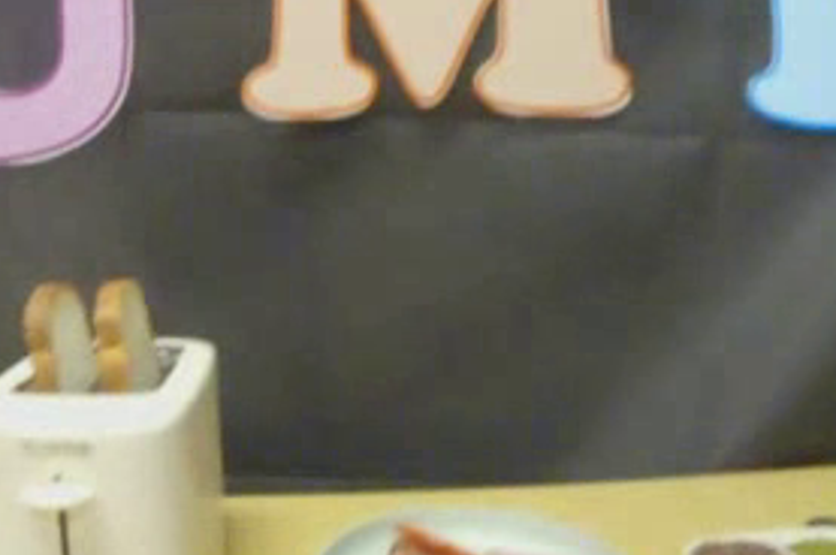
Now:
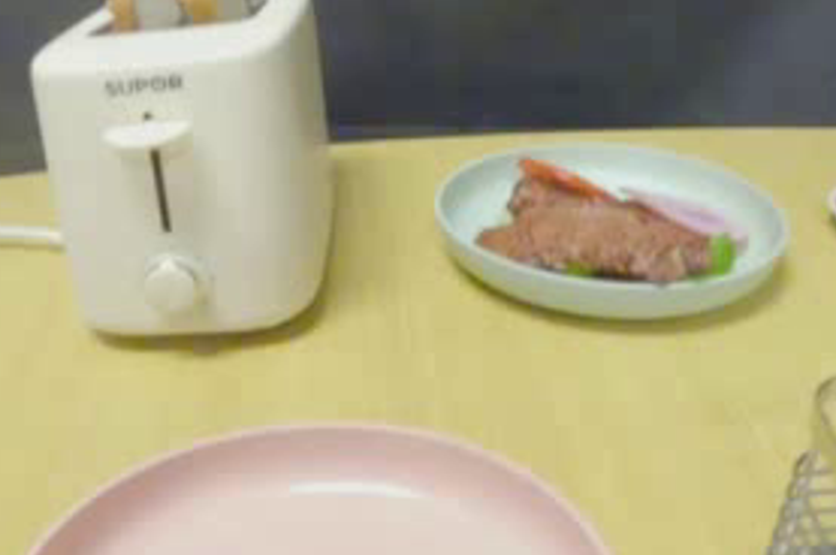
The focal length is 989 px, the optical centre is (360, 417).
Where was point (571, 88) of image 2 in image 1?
[453, 438]
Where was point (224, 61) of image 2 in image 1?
[131, 433]
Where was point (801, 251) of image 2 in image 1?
out of view
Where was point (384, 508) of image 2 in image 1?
out of view
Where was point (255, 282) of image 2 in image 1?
out of view
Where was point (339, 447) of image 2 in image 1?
out of view
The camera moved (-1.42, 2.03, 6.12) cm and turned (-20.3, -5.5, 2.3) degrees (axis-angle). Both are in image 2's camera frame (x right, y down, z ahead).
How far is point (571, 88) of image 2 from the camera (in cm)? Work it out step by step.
Same point in image 1: (453, 438)
Lens distortion: too large to triangulate
Depth ~ 79.3 cm
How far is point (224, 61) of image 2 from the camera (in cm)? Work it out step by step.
Same point in image 1: (131, 433)
Lens distortion: too large to triangulate
Depth ~ 40.8 cm
